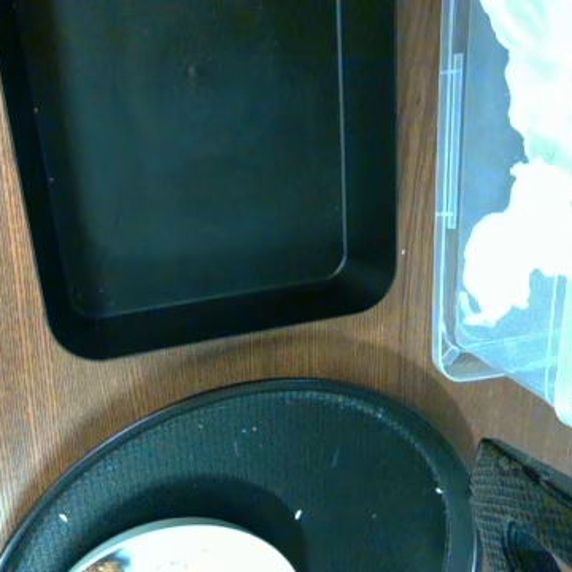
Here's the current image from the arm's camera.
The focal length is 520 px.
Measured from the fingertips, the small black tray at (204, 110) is 22.6 centimetres away.
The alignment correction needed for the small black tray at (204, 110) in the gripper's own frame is 1.2 centimetres to the left and 3.5 centimetres up.
